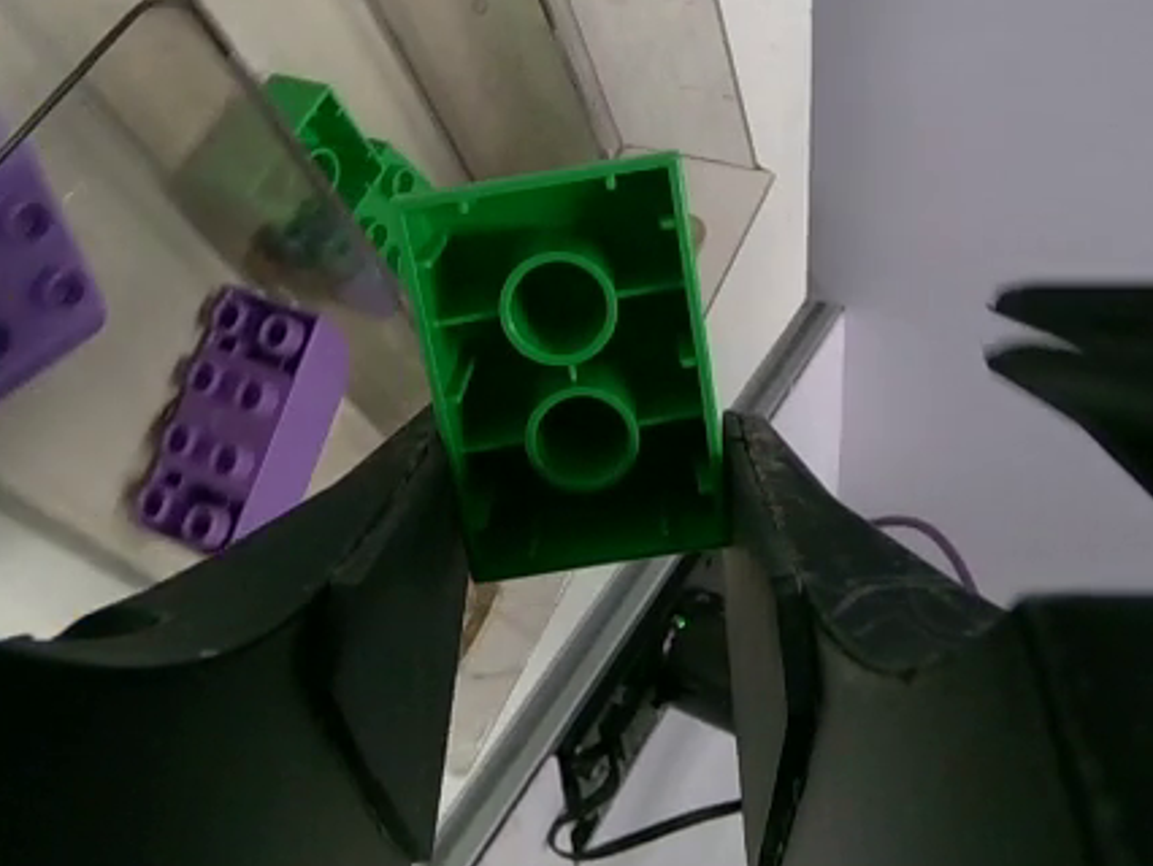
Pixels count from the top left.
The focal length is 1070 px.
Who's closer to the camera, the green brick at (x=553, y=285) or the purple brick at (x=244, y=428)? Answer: the green brick
